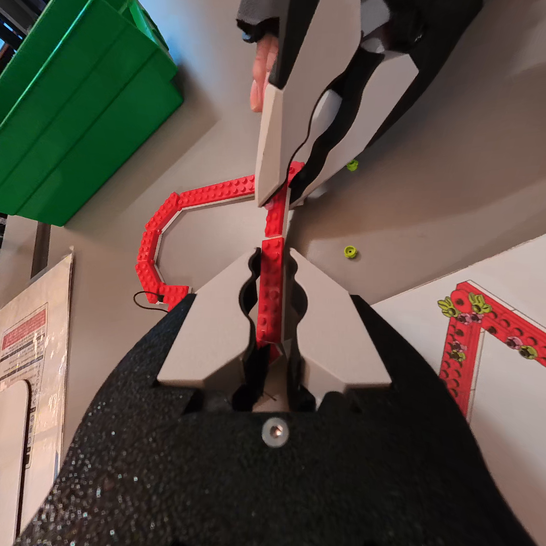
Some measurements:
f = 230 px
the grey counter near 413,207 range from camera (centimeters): 13.4
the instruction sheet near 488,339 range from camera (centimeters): 10.4
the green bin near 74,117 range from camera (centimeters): 24.8
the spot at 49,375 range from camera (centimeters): 25.7
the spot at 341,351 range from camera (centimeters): 7.2
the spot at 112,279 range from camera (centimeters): 25.4
